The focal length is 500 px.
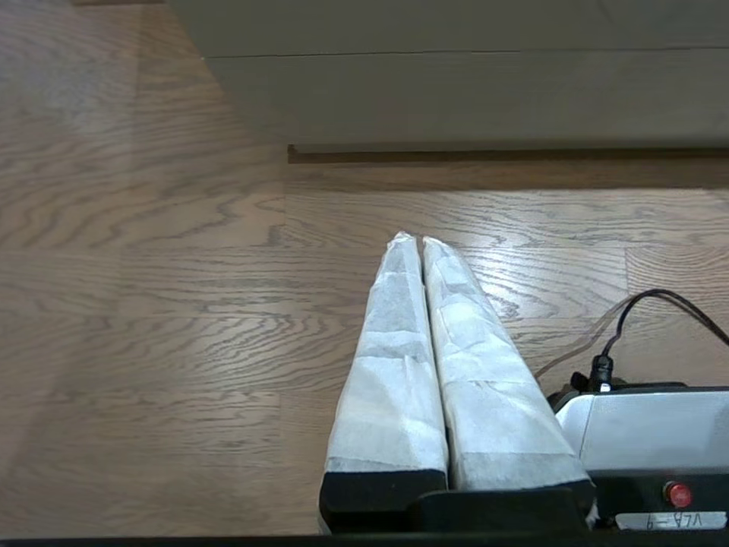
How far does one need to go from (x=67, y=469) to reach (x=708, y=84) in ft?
3.82

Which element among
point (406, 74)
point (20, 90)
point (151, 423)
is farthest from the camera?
point (20, 90)

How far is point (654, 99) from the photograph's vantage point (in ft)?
2.26

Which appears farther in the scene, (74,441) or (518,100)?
(74,441)

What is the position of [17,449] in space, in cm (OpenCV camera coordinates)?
(-61.1, 31.0, 87.5)

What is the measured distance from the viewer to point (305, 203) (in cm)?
92.9

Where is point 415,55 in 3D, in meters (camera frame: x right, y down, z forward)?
(0.061, -0.260, 0.593)

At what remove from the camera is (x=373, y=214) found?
3.018 feet

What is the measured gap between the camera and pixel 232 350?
0.89 meters

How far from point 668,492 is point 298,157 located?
77.9 cm

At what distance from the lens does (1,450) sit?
34.47 inches

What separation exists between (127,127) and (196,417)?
0.57 meters

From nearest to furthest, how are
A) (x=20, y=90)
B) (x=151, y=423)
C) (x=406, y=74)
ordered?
(x=406, y=74)
(x=151, y=423)
(x=20, y=90)

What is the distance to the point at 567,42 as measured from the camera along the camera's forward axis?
0.56 metres

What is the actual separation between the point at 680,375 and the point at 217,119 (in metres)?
0.96

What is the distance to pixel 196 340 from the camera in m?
0.89

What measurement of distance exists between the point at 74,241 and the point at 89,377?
255 millimetres

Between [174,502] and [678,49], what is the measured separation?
99.4 centimetres

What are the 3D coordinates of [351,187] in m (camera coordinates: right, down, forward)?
(-0.024, -0.160, 0.931)

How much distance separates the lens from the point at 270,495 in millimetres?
844

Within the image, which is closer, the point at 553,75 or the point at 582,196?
the point at 553,75

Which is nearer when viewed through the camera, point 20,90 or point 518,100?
point 518,100

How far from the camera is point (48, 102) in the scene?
987 mm
